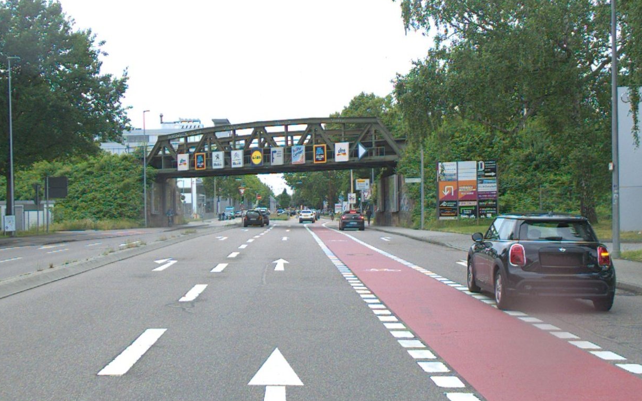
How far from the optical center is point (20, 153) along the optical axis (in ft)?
174

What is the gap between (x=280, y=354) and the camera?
8893 mm

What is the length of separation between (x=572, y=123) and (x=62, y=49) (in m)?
33.1

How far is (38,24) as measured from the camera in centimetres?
5120

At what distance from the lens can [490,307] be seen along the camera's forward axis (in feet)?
43.1

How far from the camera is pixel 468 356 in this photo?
8.89 m

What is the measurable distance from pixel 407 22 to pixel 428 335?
102 ft

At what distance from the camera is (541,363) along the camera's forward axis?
8.61 meters

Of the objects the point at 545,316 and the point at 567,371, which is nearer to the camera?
the point at 567,371

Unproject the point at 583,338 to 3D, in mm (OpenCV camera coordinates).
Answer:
(3126, 1565, 10218)

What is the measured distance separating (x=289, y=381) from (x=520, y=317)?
5.40 meters

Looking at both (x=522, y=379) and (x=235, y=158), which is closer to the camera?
(x=522, y=379)

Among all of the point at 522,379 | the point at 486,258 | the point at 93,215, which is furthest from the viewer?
the point at 93,215

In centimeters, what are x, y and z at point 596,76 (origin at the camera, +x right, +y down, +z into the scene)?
(1165, -500, 3633)

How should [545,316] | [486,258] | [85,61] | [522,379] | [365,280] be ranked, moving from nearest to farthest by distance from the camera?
[522,379] < [545,316] < [486,258] < [365,280] < [85,61]

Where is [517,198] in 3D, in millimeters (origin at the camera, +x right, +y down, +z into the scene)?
(12706, -86, 55288)

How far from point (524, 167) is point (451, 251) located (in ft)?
94.1

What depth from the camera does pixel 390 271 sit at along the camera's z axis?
20.2 meters

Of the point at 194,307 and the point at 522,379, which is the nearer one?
the point at 522,379

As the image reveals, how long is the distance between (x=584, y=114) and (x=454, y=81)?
286 inches

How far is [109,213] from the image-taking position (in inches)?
2953

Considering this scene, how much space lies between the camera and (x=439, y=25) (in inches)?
1630

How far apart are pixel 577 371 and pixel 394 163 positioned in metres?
63.9
